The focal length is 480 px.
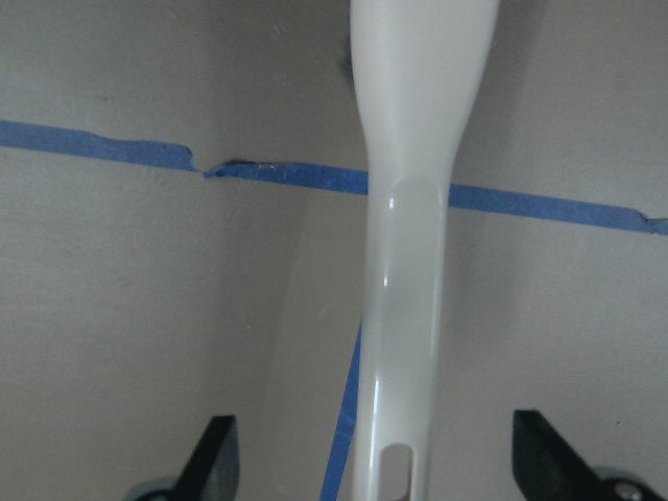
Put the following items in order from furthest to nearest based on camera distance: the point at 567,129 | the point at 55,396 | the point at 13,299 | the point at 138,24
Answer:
the point at 55,396, the point at 13,299, the point at 567,129, the point at 138,24

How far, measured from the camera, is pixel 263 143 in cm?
18.6

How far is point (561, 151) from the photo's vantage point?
192mm

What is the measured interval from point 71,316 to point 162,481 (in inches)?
4.43

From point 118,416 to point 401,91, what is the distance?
0.702 ft

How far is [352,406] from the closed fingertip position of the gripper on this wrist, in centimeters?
9.1

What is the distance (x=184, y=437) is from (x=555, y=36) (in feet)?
0.82

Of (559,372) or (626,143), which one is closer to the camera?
(626,143)

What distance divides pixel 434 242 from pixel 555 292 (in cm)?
11.2

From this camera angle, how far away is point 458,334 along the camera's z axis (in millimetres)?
231

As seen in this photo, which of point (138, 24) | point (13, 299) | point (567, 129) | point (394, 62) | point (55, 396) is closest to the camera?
point (394, 62)

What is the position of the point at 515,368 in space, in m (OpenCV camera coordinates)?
(0.090, 0.058, 0.242)

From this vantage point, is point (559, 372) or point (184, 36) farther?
point (559, 372)

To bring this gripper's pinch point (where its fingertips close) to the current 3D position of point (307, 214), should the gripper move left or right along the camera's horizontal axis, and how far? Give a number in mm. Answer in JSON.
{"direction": "left", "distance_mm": 24}

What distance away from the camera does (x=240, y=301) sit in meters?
0.22

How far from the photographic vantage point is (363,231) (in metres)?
0.20

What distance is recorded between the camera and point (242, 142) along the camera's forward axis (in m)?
0.19

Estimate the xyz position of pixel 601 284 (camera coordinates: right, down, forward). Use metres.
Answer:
(0.122, 0.015, 0.222)

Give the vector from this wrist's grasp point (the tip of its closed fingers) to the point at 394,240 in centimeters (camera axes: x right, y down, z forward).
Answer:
(0.4, -6.1, -2.9)

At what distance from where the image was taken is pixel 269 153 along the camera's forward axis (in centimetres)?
18.8

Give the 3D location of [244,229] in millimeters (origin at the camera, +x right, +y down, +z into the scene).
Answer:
(-38, -10, 202)

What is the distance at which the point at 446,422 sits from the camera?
10.10 inches

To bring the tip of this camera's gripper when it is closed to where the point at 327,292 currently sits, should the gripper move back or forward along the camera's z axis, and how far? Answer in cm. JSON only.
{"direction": "forward", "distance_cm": 5.7}

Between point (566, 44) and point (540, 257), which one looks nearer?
point (566, 44)

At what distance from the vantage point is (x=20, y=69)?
170 mm

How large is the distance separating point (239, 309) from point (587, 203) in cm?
15.7

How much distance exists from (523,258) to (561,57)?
8.3cm
